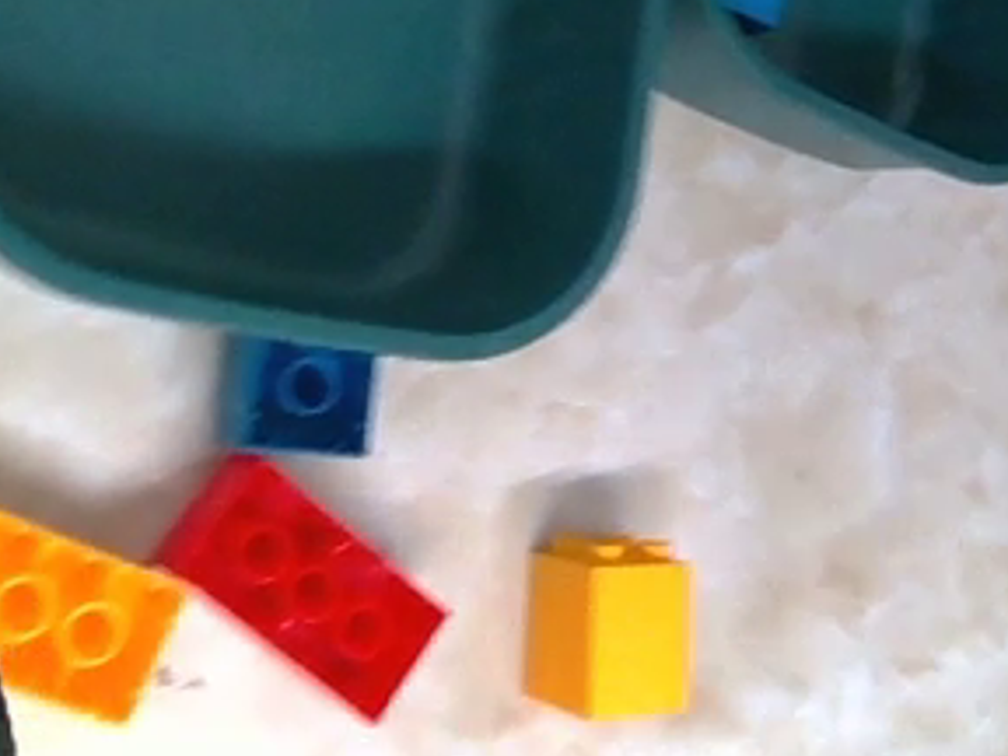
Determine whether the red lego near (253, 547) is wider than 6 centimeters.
No.
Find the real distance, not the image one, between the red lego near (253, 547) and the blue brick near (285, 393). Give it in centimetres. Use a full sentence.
A string stretched from the red lego near (253, 547) to the blue brick near (285, 393) would measure 3.5 centimeters.
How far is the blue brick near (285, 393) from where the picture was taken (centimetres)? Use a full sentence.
The depth of the blue brick near (285, 393) is 31.9 centimeters.
